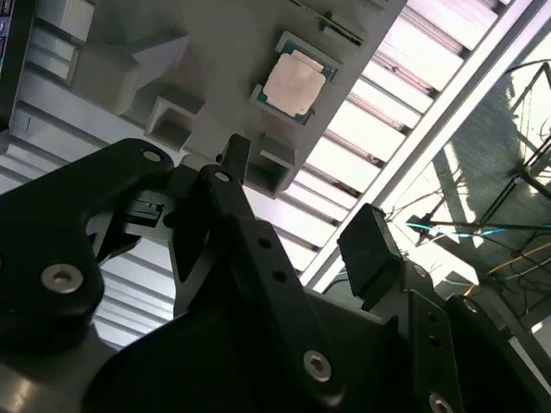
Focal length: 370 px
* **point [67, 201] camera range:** 7.6cm
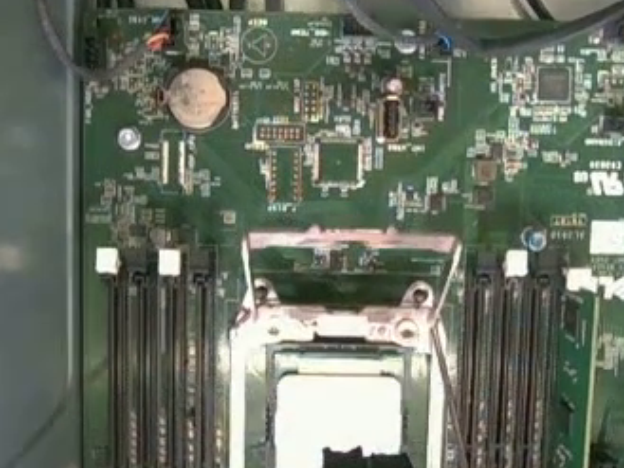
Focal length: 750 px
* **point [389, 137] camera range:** 24.9cm
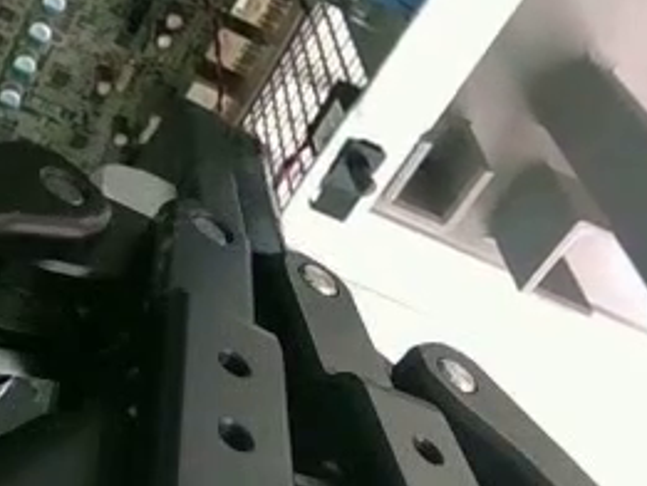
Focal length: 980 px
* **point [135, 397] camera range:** 9.2cm
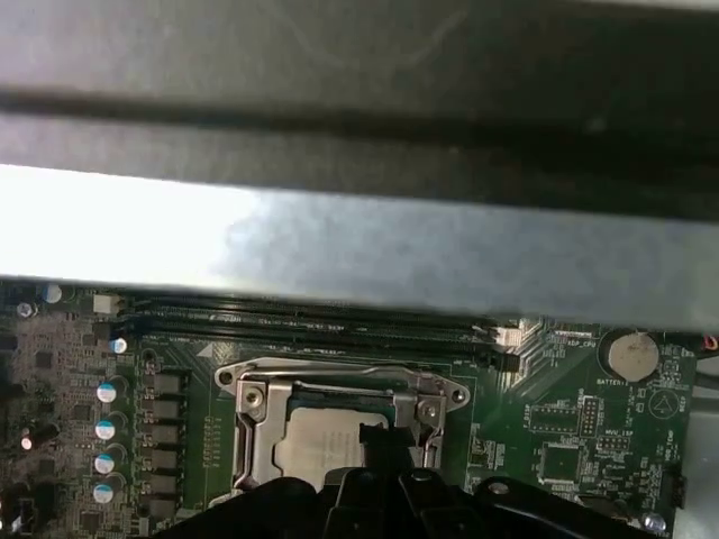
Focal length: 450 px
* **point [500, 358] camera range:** 18.0cm
